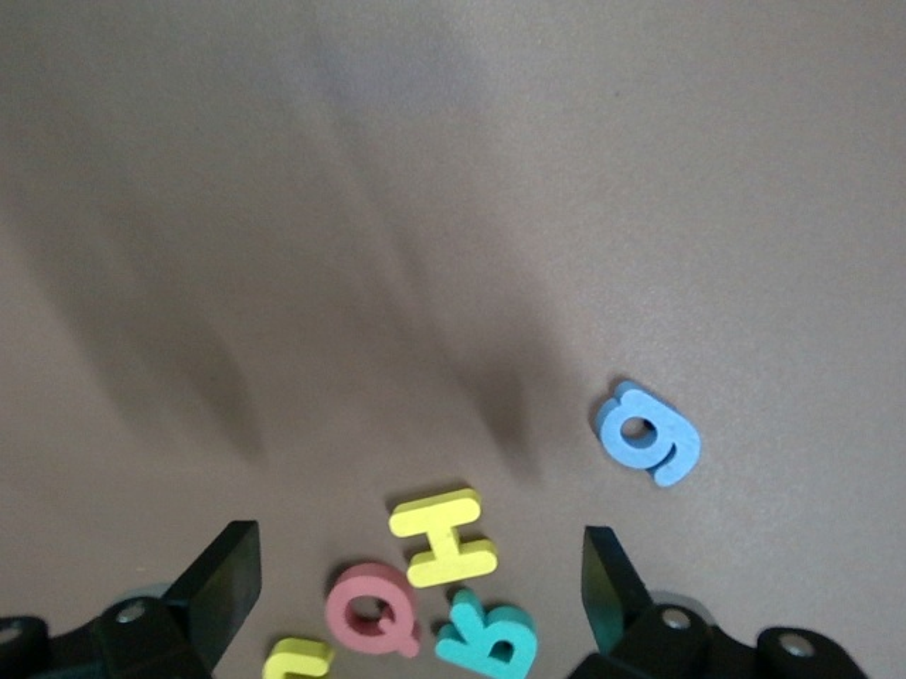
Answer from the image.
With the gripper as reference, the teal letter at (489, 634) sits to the right.
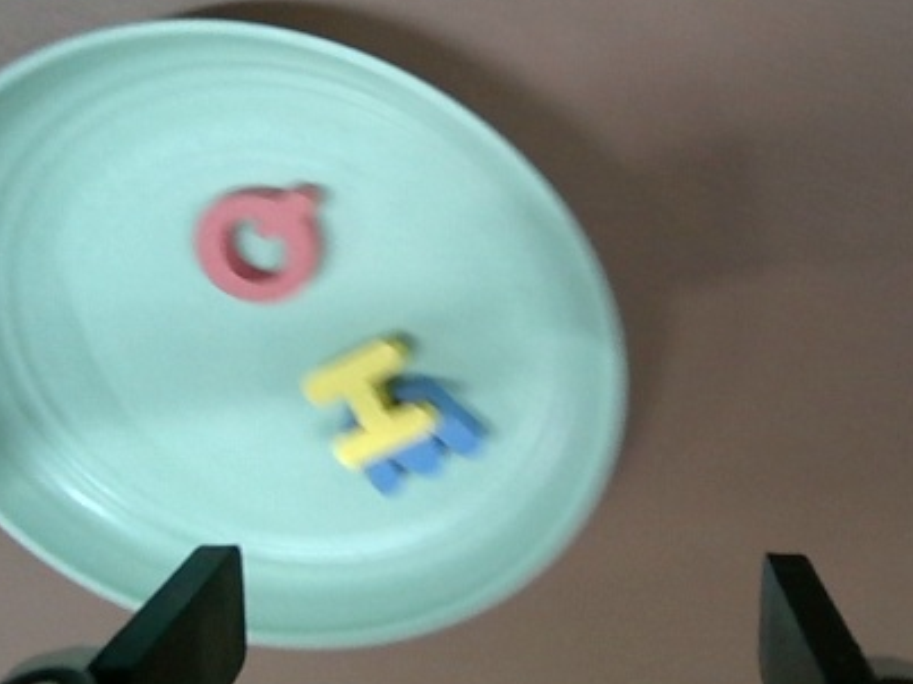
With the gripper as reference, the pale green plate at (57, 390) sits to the left.
